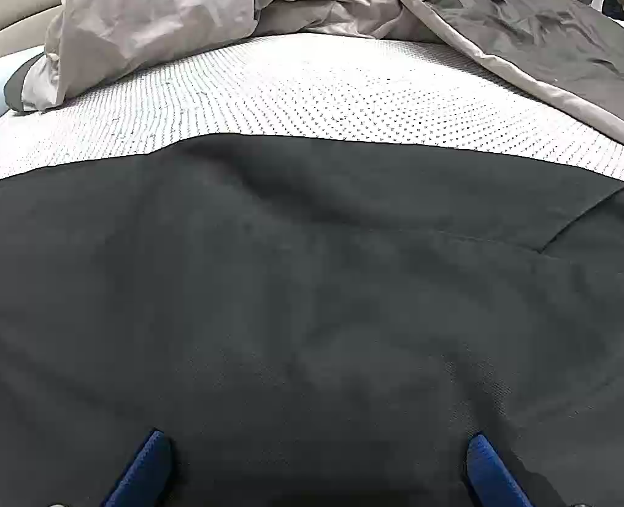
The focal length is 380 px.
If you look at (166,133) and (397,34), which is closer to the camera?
(166,133)

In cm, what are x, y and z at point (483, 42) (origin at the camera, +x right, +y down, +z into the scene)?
(24.6, -33.0, 45.8)

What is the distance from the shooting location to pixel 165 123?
1.172 feet

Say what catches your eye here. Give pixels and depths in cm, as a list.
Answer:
- bed [332, 89]: 40.1 cm

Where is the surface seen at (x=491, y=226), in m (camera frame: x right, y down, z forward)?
(0.081, -0.015, 0.159)

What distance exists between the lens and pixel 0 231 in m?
0.191

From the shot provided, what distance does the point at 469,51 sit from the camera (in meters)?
0.463

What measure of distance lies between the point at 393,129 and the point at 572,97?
290 millimetres

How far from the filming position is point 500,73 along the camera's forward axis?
1.443 feet

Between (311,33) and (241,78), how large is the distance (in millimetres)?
366

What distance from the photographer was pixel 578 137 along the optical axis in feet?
1.098

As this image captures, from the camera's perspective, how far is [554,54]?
0.470m

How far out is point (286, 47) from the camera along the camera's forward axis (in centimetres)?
60.7

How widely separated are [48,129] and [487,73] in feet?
2.159

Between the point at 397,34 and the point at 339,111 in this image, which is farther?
the point at 397,34

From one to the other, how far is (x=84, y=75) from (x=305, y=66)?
360 millimetres

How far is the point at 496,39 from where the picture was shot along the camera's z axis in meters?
0.465

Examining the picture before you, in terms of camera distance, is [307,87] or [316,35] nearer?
[307,87]
